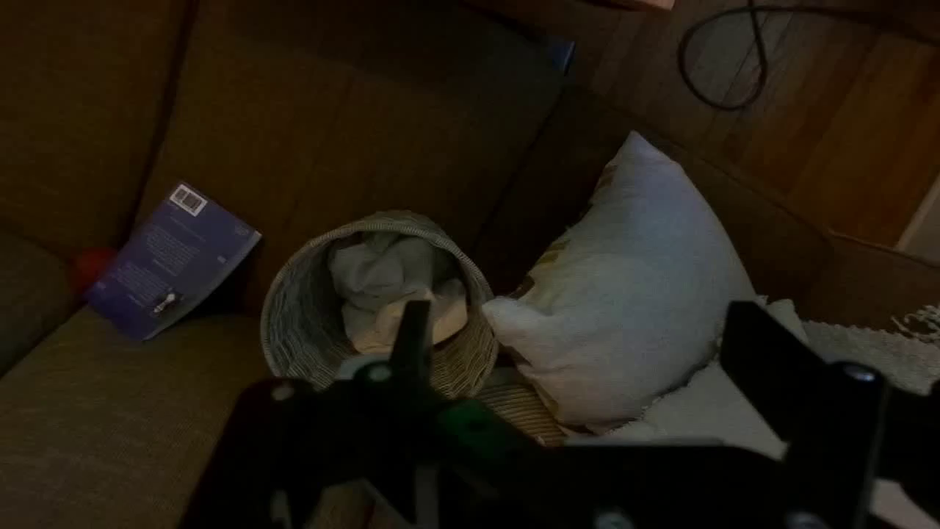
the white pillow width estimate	24 cm.
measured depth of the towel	78 cm.
